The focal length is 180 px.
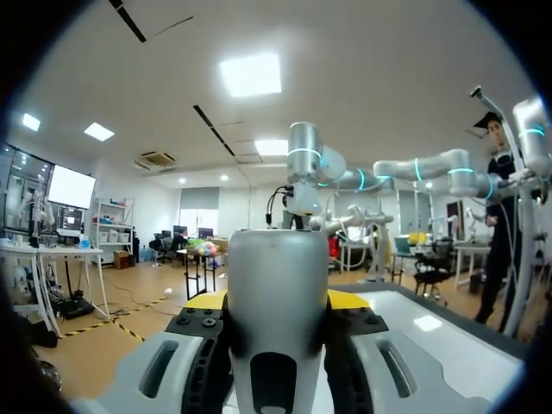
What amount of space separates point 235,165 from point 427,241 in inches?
212.80

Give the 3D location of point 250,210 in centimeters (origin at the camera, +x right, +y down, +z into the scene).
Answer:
(-82.3, -7.1, 501.2)

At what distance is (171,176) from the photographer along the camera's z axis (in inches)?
169.16

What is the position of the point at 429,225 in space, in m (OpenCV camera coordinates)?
(4.277, 0.345, 3.922)

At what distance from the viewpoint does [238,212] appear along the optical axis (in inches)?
197.51

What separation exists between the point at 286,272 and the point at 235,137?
327.5cm

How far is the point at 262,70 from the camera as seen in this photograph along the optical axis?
142.3cm

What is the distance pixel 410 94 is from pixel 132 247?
6228mm

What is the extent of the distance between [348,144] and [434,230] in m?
3.588

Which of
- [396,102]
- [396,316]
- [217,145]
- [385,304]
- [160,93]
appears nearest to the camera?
[396,316]

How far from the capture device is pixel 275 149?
342.4 centimetres

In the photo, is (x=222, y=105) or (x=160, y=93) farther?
(x=222, y=105)

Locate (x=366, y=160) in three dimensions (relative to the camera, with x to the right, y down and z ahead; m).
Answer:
(1.966, -1.195, 3.697)

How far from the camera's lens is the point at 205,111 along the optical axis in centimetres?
211.3

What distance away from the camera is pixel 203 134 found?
270.7 centimetres

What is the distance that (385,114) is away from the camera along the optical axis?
6.678 feet

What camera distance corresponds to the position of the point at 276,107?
2.167m

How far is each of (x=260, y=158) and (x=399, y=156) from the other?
314.6cm

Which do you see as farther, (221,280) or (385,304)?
(221,280)

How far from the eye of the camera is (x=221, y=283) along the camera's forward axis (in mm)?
3185

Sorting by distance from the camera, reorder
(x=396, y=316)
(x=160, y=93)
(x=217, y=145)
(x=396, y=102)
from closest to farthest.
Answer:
(x=396, y=316) → (x=160, y=93) → (x=396, y=102) → (x=217, y=145)

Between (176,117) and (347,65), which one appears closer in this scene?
(347,65)

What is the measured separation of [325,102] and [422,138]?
204.9 cm
